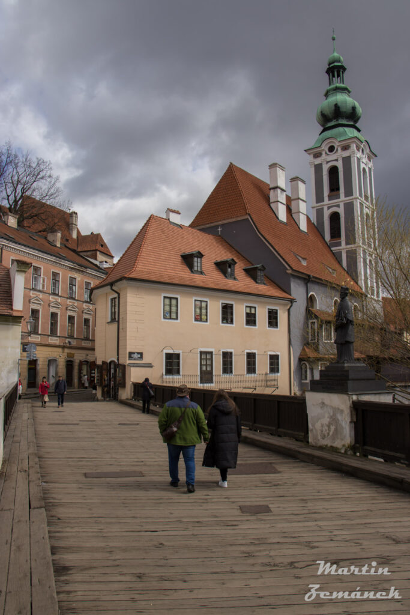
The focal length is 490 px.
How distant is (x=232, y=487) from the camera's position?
284 inches

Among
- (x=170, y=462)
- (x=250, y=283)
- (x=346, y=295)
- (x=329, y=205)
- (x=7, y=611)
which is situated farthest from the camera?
(x=329, y=205)

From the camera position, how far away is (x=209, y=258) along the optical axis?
31.5m

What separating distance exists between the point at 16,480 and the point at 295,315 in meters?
28.5

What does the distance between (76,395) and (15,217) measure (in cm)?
1633

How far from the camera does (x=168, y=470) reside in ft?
26.8

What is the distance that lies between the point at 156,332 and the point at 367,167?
102ft

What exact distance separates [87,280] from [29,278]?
24.6 feet

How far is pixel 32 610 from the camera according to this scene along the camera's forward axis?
3182 millimetres

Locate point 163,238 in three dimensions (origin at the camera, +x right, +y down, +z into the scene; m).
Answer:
(-2.53, -4.20, 29.69)

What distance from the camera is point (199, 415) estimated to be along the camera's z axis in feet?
23.7

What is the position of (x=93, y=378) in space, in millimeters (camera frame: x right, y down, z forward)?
(-10128, 6452, 44062)

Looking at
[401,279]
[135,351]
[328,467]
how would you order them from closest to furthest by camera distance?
[328,467] → [401,279] → [135,351]

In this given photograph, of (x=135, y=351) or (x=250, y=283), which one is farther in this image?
(x=250, y=283)

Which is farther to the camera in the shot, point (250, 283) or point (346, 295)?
point (250, 283)

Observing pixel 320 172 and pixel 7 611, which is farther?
pixel 320 172

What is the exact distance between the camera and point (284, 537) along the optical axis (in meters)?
5.02

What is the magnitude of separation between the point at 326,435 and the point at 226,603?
21.1 feet

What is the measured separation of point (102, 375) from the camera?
27.0 metres

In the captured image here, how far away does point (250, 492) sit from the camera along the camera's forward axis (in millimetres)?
6961

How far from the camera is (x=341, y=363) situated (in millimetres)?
9633

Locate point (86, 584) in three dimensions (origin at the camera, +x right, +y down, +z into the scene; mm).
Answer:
(-925, 2163, 3801)

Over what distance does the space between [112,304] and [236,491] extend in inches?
838
